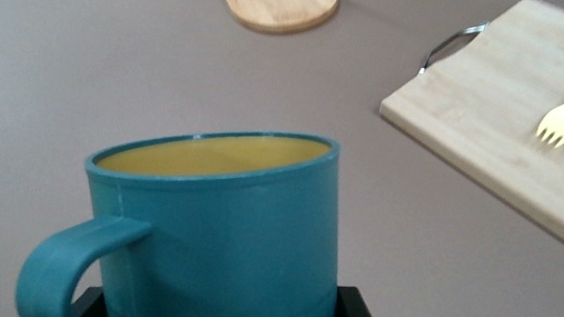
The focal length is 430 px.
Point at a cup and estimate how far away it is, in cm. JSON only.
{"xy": [213, 230], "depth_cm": 10.3}
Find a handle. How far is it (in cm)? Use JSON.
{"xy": [53, 267], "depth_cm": 9.0}
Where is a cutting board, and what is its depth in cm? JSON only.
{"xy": [476, 106], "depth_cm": 38.1}
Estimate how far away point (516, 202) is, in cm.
32.7
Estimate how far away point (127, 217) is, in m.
0.106
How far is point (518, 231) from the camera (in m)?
0.320
